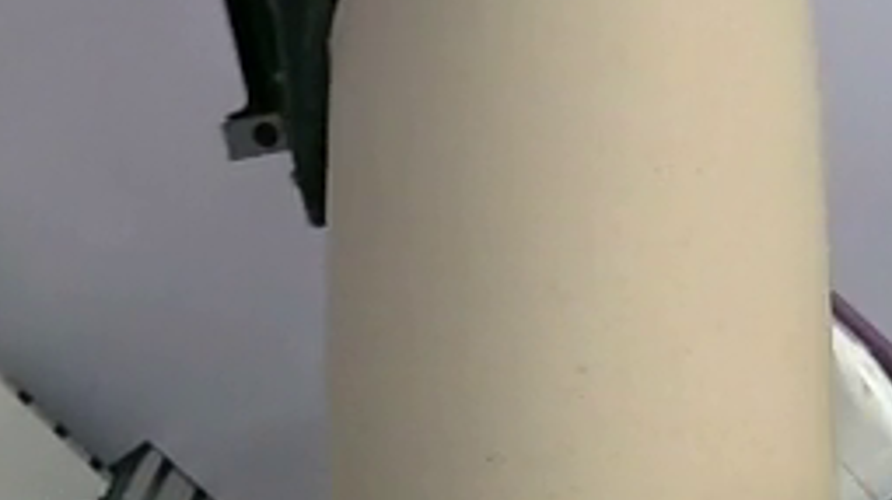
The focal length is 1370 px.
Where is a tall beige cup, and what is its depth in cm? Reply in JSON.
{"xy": [578, 361], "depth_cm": 15.1}
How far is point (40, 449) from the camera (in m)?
0.792
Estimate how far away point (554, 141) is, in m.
0.171
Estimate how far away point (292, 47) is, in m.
0.259
